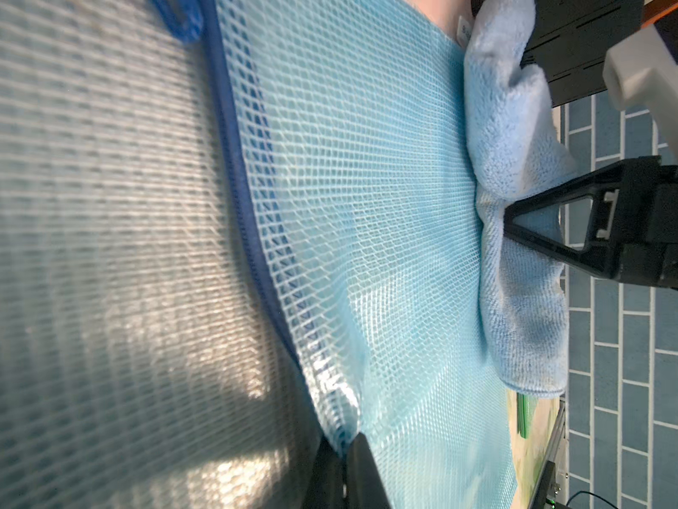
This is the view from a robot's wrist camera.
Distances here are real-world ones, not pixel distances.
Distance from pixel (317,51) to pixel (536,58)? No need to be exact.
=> Around 11 in
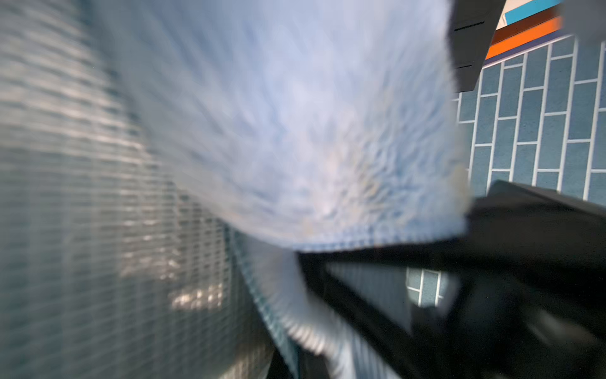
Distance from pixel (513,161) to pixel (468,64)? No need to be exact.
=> Around 16 in
